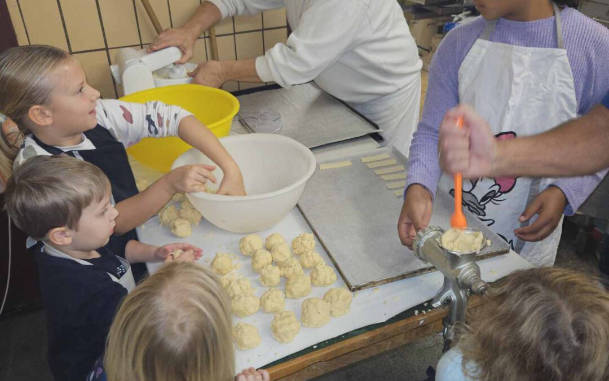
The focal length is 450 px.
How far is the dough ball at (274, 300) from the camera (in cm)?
92.6
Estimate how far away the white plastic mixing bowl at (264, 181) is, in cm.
119.7
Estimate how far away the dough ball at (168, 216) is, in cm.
118.8
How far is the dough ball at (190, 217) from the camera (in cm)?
117.9
